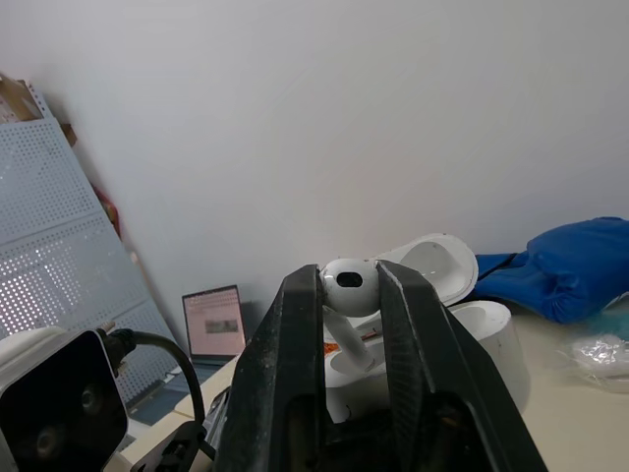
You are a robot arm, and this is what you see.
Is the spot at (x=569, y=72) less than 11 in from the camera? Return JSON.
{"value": false}
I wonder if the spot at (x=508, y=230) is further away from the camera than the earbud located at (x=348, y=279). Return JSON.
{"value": true}
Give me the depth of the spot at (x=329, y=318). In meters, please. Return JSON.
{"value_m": 0.099}
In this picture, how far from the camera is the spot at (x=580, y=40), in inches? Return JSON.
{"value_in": 18.6}
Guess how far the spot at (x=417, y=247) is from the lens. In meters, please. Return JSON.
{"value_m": 0.124}
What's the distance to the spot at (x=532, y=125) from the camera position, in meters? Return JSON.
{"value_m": 0.533}
